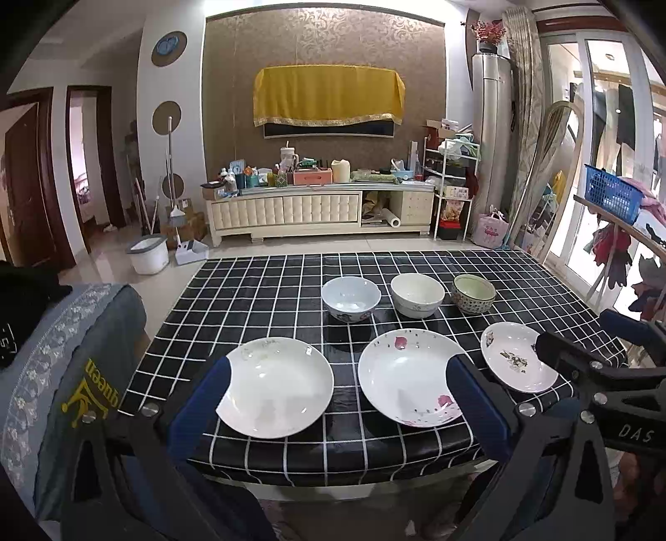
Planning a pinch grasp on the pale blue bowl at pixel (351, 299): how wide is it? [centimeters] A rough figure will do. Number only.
11
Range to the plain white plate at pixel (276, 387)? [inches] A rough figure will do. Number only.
13
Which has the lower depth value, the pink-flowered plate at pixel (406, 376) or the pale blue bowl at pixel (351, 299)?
pink-flowered plate
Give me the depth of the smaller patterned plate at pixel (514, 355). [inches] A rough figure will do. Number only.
15
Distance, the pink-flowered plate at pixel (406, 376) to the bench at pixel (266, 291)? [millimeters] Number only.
356
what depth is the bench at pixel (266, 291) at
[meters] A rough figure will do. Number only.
0.56
